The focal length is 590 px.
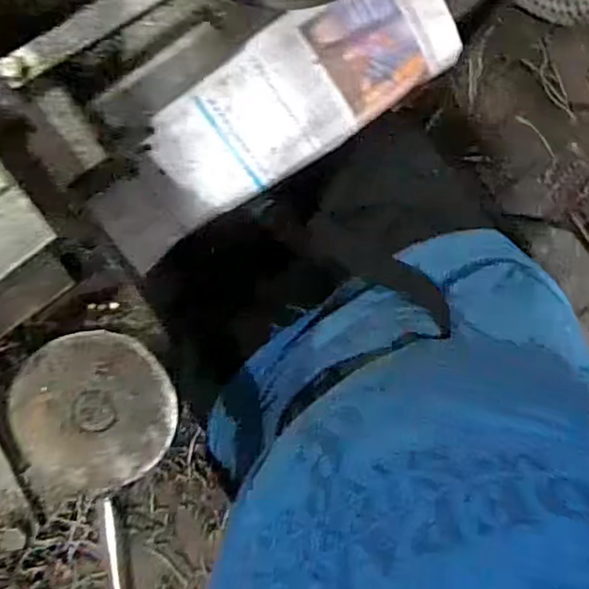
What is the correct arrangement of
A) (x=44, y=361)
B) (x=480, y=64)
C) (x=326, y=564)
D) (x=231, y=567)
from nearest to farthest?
(x=326, y=564) → (x=231, y=567) → (x=44, y=361) → (x=480, y=64)

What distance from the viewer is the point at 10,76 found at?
387 mm

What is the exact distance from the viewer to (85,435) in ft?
1.339

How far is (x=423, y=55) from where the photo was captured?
0.498m

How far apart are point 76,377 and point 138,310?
55 millimetres

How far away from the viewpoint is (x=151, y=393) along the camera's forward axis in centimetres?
39.7

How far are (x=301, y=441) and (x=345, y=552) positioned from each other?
9.8cm

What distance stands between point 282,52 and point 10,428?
33.5 cm

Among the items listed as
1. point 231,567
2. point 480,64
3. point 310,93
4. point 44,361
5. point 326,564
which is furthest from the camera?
point 480,64

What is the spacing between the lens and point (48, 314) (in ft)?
1.350

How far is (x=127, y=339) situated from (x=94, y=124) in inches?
5.85

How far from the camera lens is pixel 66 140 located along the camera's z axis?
0.402 metres

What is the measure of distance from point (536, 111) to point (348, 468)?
1.101 metres

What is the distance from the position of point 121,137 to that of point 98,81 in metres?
0.041

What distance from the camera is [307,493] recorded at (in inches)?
13.09

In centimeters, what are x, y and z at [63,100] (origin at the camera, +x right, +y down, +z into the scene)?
(-15.0, -13.2, 40.4)

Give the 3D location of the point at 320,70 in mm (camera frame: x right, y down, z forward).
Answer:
(24, -193, 485)

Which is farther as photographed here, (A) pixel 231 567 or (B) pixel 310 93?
(B) pixel 310 93

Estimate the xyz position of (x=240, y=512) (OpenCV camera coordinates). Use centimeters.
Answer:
(-2.7, 12.3, 37.6)

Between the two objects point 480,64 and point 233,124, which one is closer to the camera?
point 233,124

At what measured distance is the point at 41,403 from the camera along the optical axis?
404 millimetres

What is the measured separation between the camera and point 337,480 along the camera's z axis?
32.2 centimetres

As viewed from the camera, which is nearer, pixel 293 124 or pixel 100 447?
pixel 100 447
